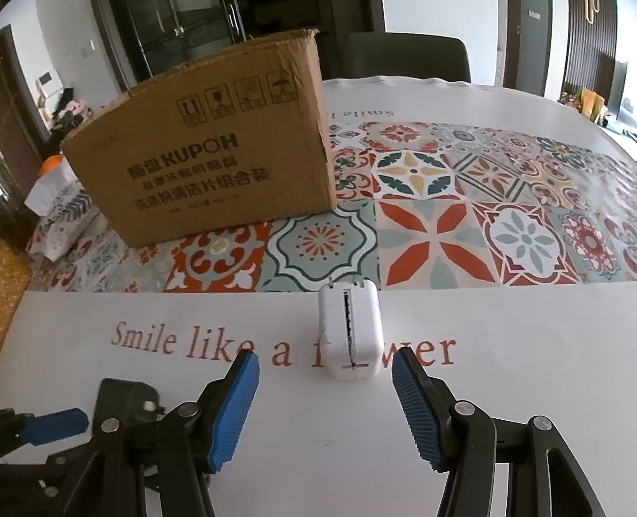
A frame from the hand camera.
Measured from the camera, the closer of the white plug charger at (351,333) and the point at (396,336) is the white plug charger at (351,333).
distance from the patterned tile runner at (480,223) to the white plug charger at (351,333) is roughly 6.6 inches
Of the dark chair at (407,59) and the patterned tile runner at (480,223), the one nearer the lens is the patterned tile runner.
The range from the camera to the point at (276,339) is 7.0 inches.
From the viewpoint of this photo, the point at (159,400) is 6.1 inches away.
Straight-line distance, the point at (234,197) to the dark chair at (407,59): 29.2 inches.
